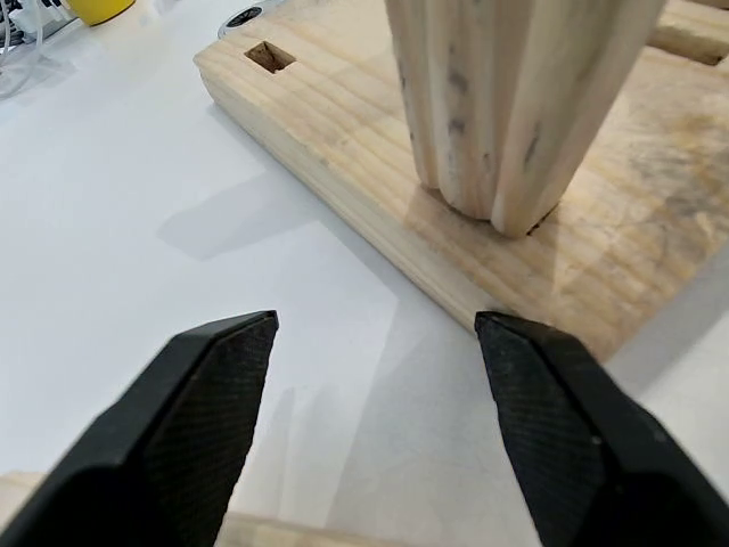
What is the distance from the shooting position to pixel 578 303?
83mm

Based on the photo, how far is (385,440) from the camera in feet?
0.344

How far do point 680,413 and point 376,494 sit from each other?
0.088 metres

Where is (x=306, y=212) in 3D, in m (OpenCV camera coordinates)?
(-0.029, -0.038, 0.154)

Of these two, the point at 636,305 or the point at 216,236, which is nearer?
the point at 636,305

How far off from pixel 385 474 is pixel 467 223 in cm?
7.7

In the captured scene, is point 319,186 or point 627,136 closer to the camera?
point 627,136

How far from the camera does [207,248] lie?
15.3cm

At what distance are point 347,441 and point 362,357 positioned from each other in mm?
27

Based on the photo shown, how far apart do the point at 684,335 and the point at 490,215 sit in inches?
2.75

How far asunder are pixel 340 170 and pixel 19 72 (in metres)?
0.508

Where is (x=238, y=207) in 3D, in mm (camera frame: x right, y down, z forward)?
(-63, -43, 163)

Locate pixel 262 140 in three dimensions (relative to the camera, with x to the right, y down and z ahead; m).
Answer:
(-0.056, -0.081, 0.177)

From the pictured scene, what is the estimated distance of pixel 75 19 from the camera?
0.404m

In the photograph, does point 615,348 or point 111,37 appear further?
point 111,37

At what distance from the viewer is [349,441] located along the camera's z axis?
0.353ft

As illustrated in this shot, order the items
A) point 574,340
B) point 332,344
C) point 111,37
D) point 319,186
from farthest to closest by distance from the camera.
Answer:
point 111,37 > point 319,186 > point 332,344 > point 574,340

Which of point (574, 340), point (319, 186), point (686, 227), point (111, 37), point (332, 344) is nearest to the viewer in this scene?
point (574, 340)

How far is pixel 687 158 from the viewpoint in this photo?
98 millimetres

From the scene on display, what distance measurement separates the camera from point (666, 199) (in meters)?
0.093

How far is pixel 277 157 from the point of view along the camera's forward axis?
175 mm

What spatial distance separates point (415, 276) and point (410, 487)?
0.069 meters

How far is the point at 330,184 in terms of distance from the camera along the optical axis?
13.7cm
